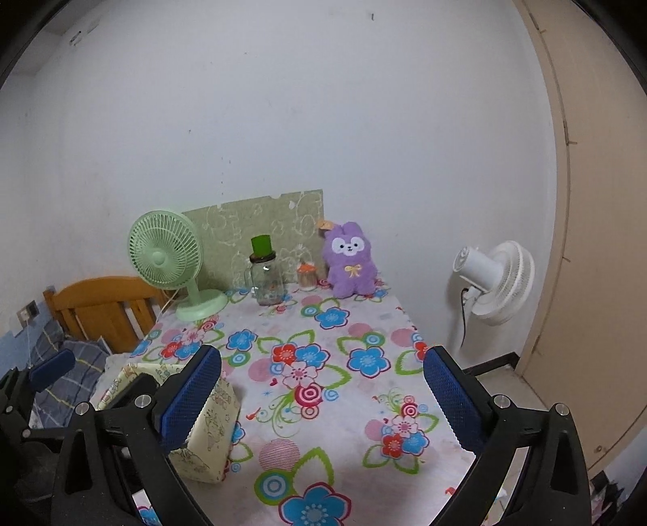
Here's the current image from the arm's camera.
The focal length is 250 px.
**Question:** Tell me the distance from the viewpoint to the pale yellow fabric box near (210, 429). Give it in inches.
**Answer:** That's 10 in.

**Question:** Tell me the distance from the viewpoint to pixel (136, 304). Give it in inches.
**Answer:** That's 30 in.

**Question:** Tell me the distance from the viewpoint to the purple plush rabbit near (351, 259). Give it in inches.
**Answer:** That's 26 in.

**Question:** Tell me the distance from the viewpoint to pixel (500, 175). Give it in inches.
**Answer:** That's 28 in.

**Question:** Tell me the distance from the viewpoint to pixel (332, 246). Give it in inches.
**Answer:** That's 27 in.

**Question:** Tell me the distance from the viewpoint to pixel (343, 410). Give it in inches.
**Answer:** That's 14 in.

